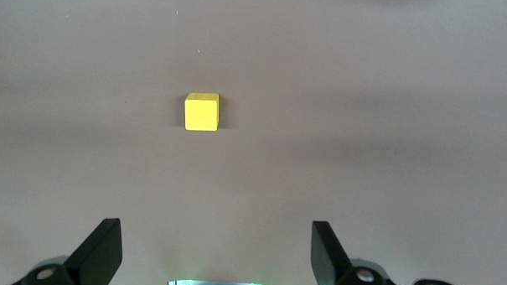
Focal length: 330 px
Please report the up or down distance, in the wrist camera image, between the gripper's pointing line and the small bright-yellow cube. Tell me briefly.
About 1.2 inches up.
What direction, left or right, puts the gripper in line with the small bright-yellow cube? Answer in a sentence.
The answer is left.
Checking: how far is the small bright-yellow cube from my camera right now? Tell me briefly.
Around 19.4 inches.
